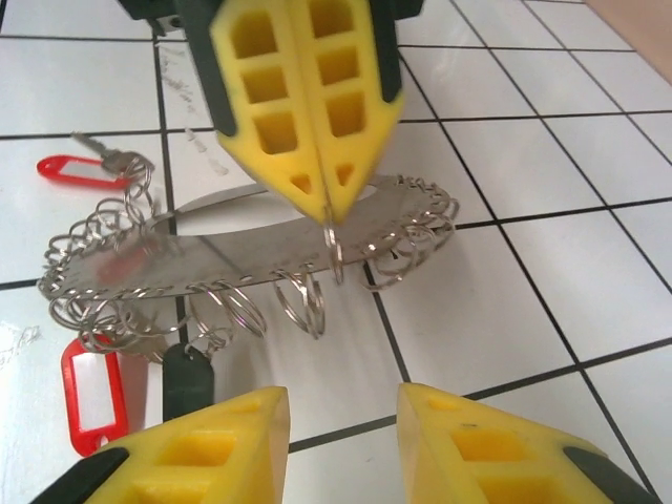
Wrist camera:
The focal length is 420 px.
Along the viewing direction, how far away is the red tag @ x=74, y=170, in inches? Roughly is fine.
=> 9
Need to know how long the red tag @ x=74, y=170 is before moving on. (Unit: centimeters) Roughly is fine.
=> 5
